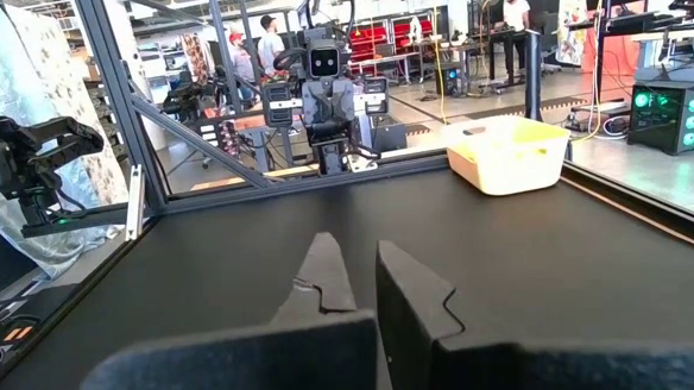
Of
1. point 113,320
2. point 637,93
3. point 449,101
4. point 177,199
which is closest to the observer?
point 113,320

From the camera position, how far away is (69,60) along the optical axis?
3.074 meters

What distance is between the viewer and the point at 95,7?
62.3 centimetres

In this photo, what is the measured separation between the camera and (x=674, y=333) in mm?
309

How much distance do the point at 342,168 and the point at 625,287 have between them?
0.503m

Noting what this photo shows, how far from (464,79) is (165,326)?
186.95 inches

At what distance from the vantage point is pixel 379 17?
4.551 m

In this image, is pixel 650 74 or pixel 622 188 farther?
pixel 650 74

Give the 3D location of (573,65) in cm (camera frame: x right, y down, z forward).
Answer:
(244.3, -139.3, 420.0)

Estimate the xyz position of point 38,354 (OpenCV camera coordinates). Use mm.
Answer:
(-327, 170, 395)

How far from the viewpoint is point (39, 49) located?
8.588ft

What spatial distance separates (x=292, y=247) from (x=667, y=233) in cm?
44.6

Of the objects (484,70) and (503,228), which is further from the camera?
(484,70)

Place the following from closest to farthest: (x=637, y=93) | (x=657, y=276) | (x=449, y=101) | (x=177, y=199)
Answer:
(x=657, y=276), (x=177, y=199), (x=637, y=93), (x=449, y=101)

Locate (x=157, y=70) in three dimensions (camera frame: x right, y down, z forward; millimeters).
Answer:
(-2095, -1372, 4171)

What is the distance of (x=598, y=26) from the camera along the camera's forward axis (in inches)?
139.53

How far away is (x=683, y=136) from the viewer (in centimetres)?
282.6

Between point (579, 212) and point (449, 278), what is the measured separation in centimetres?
22.4

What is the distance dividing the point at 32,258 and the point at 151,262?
214.0 cm

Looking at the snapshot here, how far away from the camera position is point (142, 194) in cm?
69.7

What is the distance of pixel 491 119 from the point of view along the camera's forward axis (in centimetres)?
72.7

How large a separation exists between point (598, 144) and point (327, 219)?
347.9cm

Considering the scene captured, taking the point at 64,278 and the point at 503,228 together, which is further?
the point at 64,278
